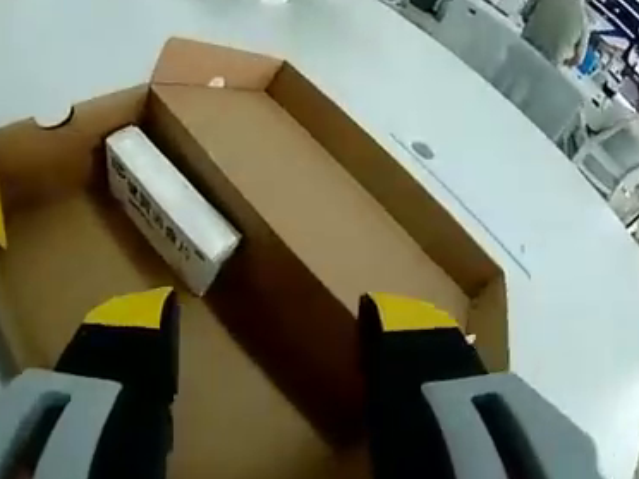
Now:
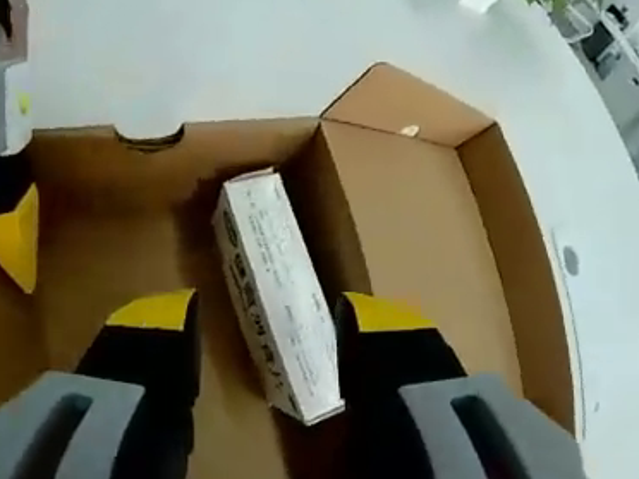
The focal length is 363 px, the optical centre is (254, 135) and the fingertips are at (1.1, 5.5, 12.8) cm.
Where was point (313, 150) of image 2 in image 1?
[153, 106]
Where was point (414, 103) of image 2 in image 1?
[212, 61]
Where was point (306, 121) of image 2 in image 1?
[142, 87]
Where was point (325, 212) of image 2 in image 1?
[182, 148]
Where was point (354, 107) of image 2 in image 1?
[169, 72]
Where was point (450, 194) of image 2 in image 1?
[278, 124]
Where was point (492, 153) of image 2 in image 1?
[294, 86]
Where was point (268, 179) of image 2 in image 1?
[133, 131]
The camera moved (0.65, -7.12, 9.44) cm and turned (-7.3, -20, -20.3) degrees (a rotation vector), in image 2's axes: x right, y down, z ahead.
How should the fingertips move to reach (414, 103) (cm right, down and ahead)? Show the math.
Match in image 1: (212, 61)
Lens distortion: small
With the camera's turn undone = (212, 61) rotated by (7.3, 20, 20.3) degrees = (378, 21)
Disparity in y = 21 - 103 = -82 px
Pixels from centre = 21 - 135 = -114 px
Depth = (focal length * move down - pixels from centre * move ahead) / disparity = (363 * (-7.12) - (-114) * 9.44) / (-82) = (-2584.56 - (-1076.16)) / (-82) = -1508.4 / (-82) = 18.4 cm
Right of the camera ~ 8.7 cm
Down from the camera ~ -1.7 cm
Offset = (right, down, depth) - fingertips = (8.7, -1.7, 18.4) - (1.1, 5.5, 12.8) = (7.6, -7.2, 5.6) cm
Between the fingers? no
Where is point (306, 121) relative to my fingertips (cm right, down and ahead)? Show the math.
Match in image 1: (142, 87)
Lens distortion: small
With the camera's turn undone = (142, 87) rotated by (7.3, 20, 20.3) degrees = (300, 28)
Disparity in y = 28 - 121 = -93 px
Pixels from centre = 28 - 135 = -107 px
Depth = (focal length * move down - pixels from centre * move ahead) / disparity = (363 * (-7.12) - (-107) * 9.44) / (-93) = (-2584.56 - (-1010.08)) / (-93) = -1574.48 / (-93) = 16.9 cm
Right of the camera = (x - centre x) * depth / focal length = (306 - 254) * 16.9 / 363 = 2.4 cm
Down from the camera = (y - centre y) * depth / focal length = (121 - 135) * 16.9 / 363 = -0.7 cm
Offset = (right, down, depth) - fingertips = (2.4, -0.7, 16.9) - (1.1, 5.5, 12.8) = (1.3, -6.2, 4.1) cm
Between the fingers? no
